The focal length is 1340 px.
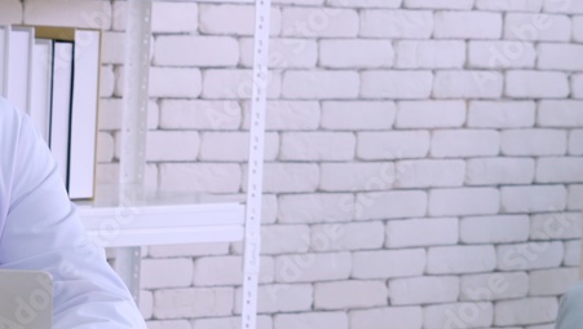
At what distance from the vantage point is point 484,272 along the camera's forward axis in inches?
160

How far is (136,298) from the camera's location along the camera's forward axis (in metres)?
3.31

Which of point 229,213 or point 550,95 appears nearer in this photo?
point 229,213

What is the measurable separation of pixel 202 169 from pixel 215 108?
16cm

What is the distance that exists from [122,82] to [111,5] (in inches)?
7.5

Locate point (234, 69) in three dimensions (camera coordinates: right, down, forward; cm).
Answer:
(-15, -25, 353)

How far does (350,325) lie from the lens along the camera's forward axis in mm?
3836

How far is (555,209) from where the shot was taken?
13.6 ft

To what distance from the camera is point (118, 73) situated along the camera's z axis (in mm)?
3333

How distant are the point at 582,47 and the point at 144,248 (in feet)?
5.08

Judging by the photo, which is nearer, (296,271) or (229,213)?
(229,213)

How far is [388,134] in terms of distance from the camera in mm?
3845

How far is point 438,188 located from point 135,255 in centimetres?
111

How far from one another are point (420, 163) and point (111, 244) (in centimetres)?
138

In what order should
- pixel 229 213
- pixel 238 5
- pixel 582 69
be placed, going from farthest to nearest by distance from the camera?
pixel 582 69 > pixel 238 5 > pixel 229 213

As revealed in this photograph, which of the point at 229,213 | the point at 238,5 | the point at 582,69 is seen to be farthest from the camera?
the point at 582,69

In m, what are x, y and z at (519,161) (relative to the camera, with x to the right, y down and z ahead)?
(0.68, -0.01, 4.08)

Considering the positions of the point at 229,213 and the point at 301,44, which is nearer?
the point at 229,213

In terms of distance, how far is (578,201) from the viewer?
13.8ft

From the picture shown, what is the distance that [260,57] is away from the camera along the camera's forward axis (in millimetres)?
2894

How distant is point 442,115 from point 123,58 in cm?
106

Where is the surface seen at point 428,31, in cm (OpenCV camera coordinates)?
(39, -38, 389)

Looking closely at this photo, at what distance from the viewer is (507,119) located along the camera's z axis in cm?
405
